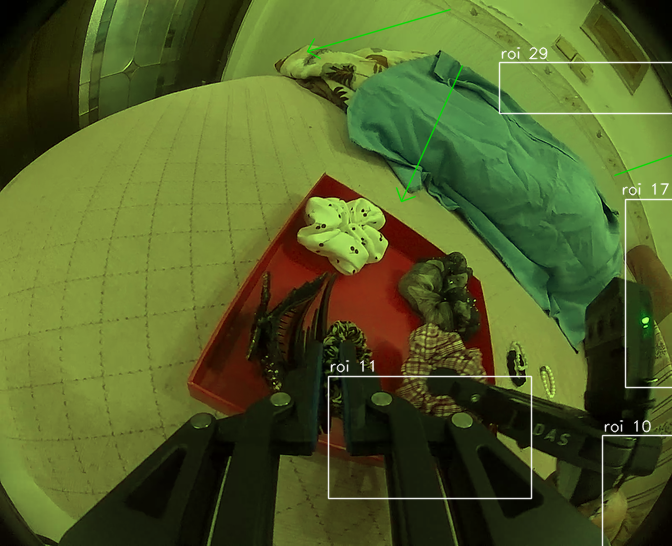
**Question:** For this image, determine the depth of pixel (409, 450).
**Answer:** 5.5cm.

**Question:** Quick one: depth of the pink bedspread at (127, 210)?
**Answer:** 16.4cm.

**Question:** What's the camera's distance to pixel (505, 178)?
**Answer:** 43.8cm.

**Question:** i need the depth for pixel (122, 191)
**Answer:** 17.0cm.

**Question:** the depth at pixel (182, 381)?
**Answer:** 12.4cm.

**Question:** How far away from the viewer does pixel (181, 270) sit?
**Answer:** 16.3cm.

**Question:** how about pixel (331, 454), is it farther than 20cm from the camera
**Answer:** No.

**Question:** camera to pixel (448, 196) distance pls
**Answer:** 51.1cm.

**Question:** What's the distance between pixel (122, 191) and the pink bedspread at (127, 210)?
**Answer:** 3.1cm.

